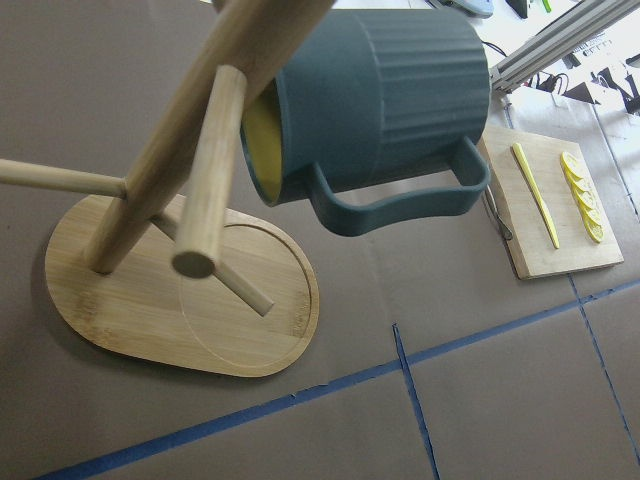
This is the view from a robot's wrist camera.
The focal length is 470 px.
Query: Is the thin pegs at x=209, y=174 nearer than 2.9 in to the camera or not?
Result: nope
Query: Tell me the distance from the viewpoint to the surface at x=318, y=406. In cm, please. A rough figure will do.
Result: Somewhere near 40 cm.
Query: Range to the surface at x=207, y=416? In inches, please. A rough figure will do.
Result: About 13 in from the camera.
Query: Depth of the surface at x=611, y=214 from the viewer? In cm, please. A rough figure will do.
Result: It's 90 cm away.
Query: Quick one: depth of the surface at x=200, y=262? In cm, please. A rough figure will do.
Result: 10 cm or so.
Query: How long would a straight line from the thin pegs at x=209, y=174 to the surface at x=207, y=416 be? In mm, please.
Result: That's roughly 277 mm.
